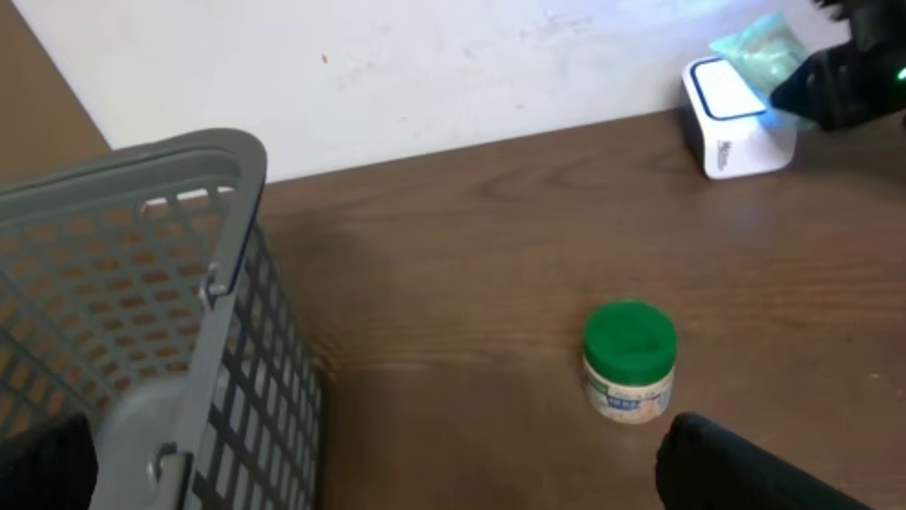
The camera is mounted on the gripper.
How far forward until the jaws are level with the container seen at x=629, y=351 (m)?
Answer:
Roughly 0.284 m ahead of the tips.
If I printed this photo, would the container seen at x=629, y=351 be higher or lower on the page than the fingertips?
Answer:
In the photo, the container seen at x=629, y=351 appears higher than the fingertips.
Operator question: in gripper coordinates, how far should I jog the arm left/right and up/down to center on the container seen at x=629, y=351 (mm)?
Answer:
It's 191 mm right and 197 mm down in the gripper's frame.
